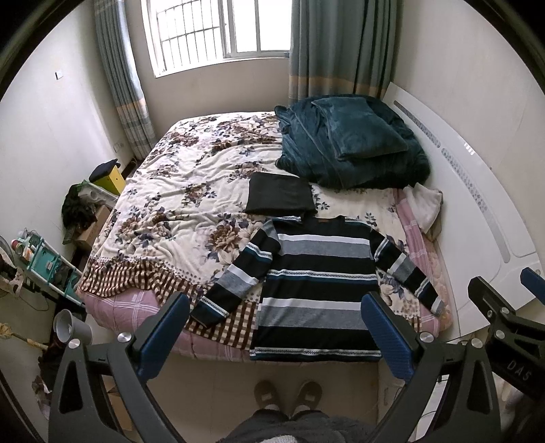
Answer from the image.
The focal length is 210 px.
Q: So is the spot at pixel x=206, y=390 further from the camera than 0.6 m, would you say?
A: yep
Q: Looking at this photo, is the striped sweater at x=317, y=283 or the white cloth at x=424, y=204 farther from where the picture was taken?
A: Given the striped sweater at x=317, y=283 and the white cloth at x=424, y=204, the farther one from the lens is the white cloth.
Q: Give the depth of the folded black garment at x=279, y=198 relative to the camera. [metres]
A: From where the picture was taken, the folded black garment at x=279, y=198 is about 0.980 m away.
